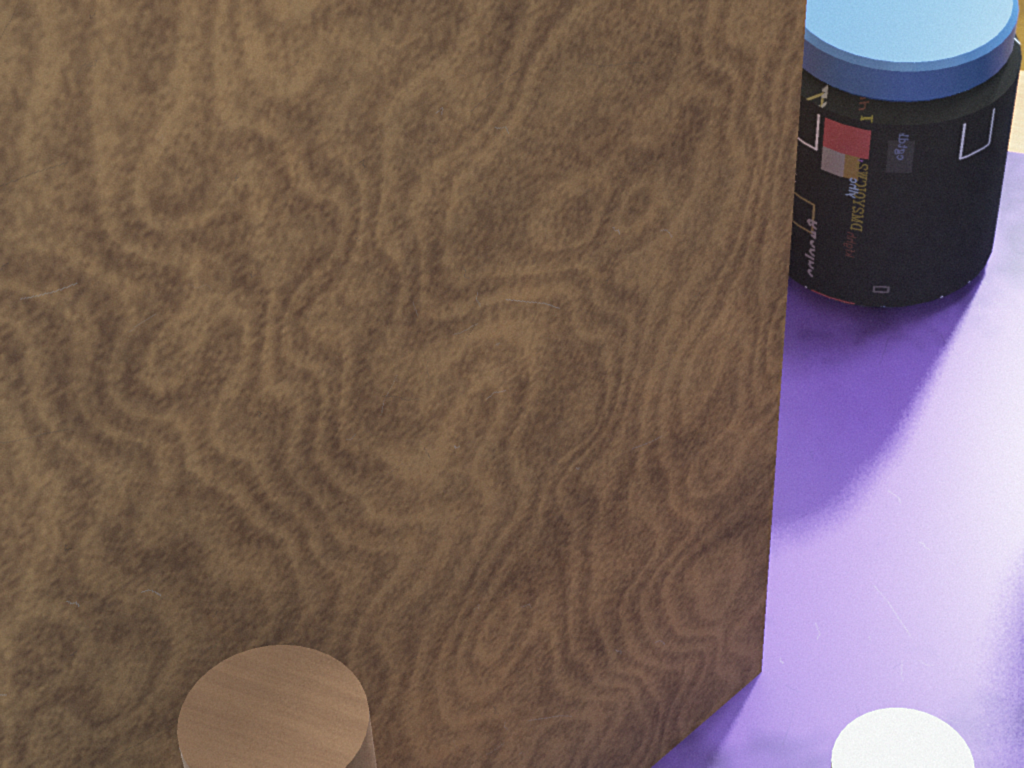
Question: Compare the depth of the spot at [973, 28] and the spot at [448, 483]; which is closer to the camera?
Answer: The spot at [448, 483].

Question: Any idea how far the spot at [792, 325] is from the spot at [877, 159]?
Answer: 72 millimeters.

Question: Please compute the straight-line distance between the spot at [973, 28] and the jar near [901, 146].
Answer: 42 millimeters.

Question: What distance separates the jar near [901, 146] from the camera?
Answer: 692 millimeters.

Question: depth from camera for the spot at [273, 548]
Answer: 438 millimeters.

